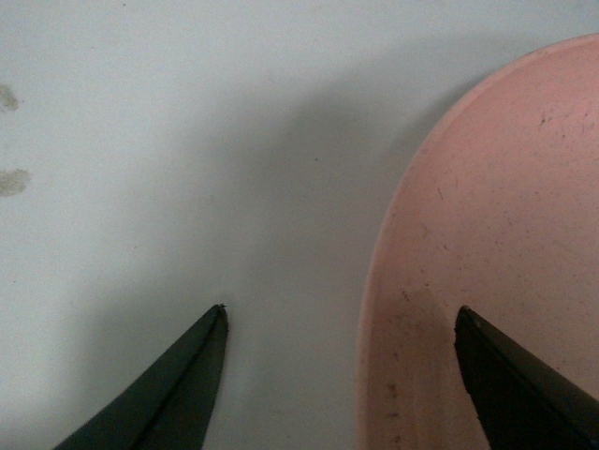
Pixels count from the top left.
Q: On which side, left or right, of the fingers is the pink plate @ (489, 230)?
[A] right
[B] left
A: A
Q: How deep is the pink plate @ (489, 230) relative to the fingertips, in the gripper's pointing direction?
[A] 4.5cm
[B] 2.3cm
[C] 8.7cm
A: B
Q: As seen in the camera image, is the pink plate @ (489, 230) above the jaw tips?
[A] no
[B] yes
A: B
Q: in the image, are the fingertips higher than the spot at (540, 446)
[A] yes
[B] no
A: A
